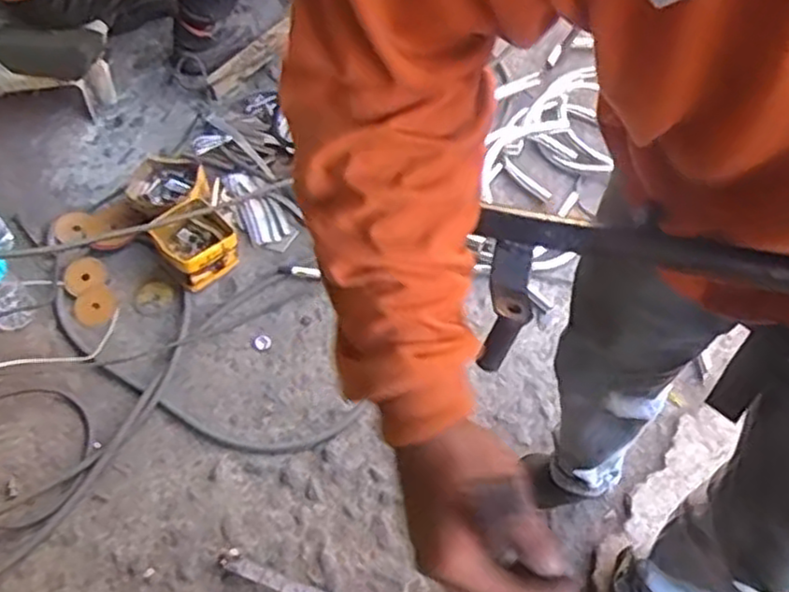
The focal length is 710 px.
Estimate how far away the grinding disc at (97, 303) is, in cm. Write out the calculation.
Opposite edges: (72, 306), (117, 306)
Real span: about 8.1 cm
Span in the image = 117 - 72 = 45 px
Distance from the camera = focal length * real span / span in the image = 710 * 8.1 / 45 = 127.8 cm
